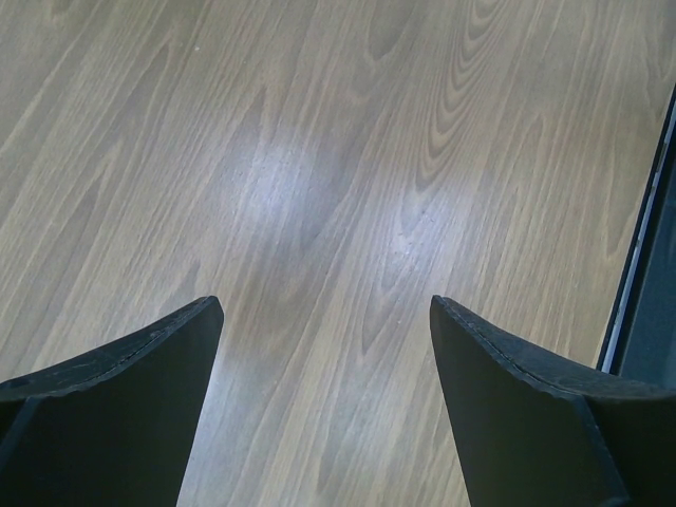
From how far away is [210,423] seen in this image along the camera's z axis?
0.886ft

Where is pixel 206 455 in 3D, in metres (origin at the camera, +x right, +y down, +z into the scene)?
(-0.088, 0.128, 0.268)

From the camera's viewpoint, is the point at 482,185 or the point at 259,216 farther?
the point at 482,185

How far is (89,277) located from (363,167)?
0.201 m

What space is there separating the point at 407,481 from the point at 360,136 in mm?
251

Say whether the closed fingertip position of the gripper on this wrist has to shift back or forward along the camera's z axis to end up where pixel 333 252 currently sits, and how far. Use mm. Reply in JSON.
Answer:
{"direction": "forward", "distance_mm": 146}

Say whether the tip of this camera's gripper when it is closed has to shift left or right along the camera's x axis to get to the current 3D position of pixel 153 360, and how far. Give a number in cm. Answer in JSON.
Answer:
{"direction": "left", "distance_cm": 3.9}

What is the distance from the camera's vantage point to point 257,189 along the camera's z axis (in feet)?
0.952

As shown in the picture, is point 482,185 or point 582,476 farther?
point 482,185

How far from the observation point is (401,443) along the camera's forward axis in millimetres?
292

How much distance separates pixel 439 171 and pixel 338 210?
0.086m

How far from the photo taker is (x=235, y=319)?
0.916ft

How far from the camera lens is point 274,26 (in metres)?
0.304

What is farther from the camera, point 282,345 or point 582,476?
point 282,345

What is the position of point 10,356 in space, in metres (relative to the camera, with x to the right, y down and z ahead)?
(-0.204, 0.060, 0.253)

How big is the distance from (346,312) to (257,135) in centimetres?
14.1

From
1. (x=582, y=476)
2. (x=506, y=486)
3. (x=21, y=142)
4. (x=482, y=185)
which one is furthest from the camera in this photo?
(x=482, y=185)

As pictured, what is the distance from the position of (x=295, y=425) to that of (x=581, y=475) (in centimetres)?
24.1

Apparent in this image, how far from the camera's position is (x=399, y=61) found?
32.0cm

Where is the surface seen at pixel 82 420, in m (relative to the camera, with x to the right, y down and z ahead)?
(-0.045, 0.028, 0.072)

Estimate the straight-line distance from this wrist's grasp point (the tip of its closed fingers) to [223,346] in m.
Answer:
0.152

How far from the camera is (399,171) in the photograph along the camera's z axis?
0.311 m

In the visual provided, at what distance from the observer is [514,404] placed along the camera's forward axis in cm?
8.1

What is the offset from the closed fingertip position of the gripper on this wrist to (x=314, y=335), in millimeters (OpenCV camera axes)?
(-13, 37, 138)

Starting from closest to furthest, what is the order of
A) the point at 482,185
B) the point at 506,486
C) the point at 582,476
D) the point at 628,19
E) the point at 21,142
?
the point at 582,476 < the point at 506,486 < the point at 21,142 < the point at 482,185 < the point at 628,19

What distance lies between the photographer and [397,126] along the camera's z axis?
314mm

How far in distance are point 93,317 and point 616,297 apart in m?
0.392
